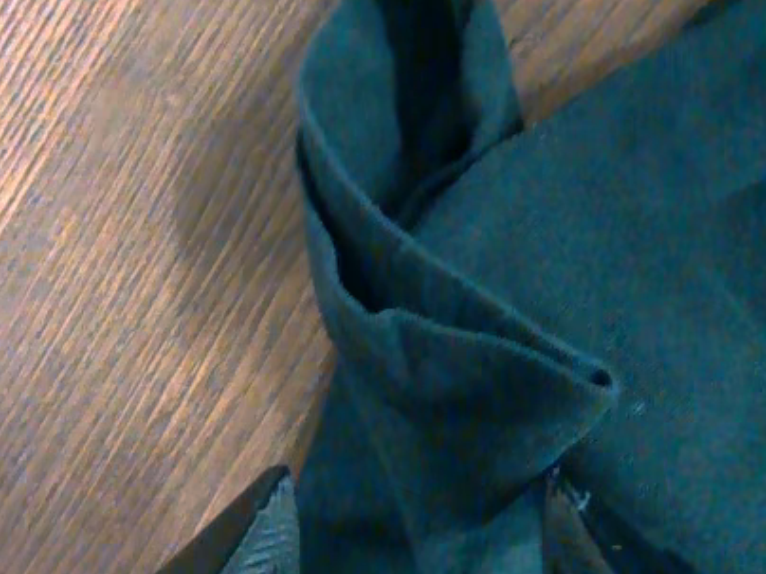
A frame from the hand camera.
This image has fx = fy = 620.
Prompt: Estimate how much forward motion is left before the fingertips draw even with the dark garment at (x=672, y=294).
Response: The dark garment at (x=672, y=294): 35 mm.

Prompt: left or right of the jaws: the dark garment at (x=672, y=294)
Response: Going by the photo, right.

